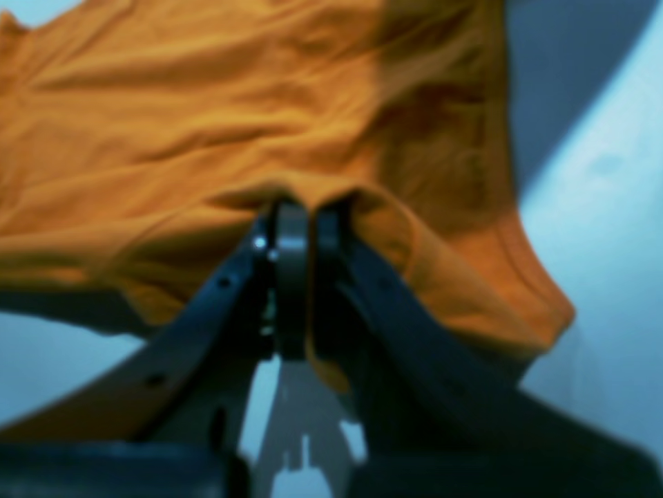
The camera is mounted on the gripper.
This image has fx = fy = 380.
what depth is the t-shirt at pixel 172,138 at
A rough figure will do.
About 0.23 m
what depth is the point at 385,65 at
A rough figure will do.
About 0.20 m
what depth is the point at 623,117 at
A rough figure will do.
About 0.16 m
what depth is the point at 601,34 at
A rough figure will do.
About 0.17 m
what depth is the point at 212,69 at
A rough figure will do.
About 0.23 m
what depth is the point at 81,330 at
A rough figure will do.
About 0.23 m
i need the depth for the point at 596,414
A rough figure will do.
About 0.14 m
